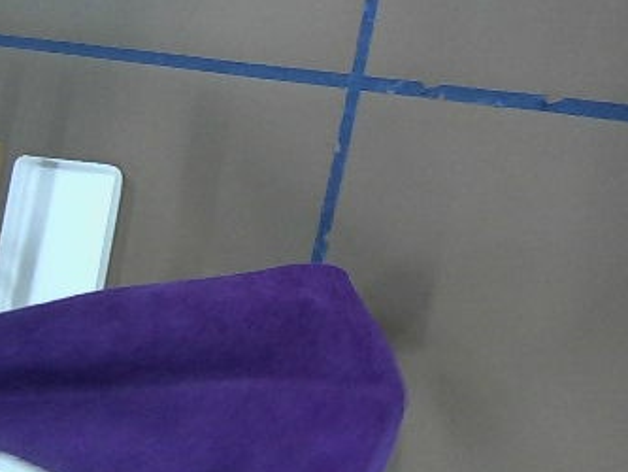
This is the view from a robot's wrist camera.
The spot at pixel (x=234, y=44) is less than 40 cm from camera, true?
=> no
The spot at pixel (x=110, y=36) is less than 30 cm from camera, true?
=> no
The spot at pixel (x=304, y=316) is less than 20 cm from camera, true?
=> no
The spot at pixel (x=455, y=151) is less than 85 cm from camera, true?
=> yes
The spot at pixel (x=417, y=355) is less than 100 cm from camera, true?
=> yes
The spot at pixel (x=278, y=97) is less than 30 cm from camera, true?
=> no
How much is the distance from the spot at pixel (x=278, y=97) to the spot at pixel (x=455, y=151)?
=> That's roughly 13.8 cm.
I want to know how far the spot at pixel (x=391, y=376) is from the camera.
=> Maybe 50.3 cm.
